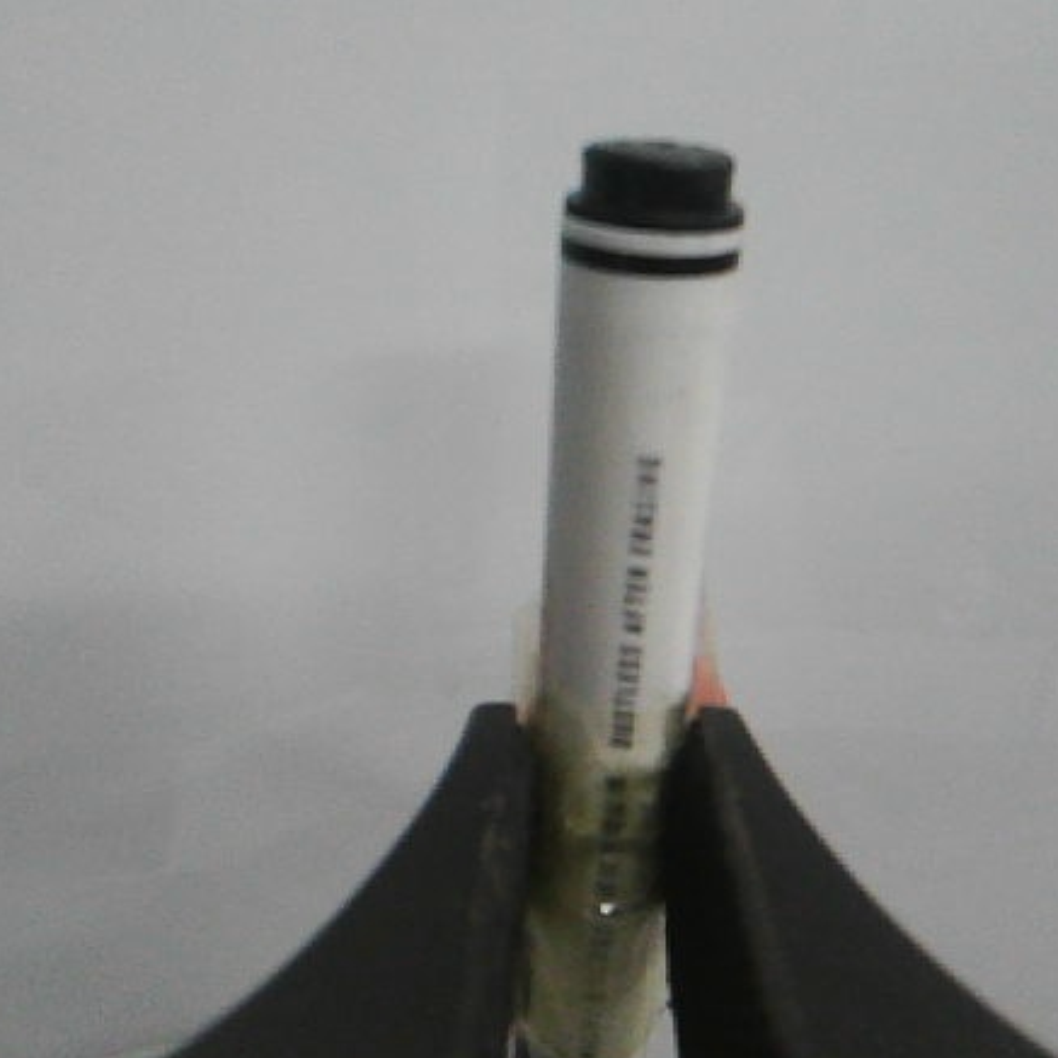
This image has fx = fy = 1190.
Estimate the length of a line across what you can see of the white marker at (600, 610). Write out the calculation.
Real size ≈ 1.4 cm
Edge pixels: (544, 606), (699, 619)
Size in pixels = √((699 - 544)² + (619 - 606)²) = 156 px
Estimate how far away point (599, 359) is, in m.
0.094
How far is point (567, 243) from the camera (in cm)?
9.5
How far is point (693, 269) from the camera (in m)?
0.093
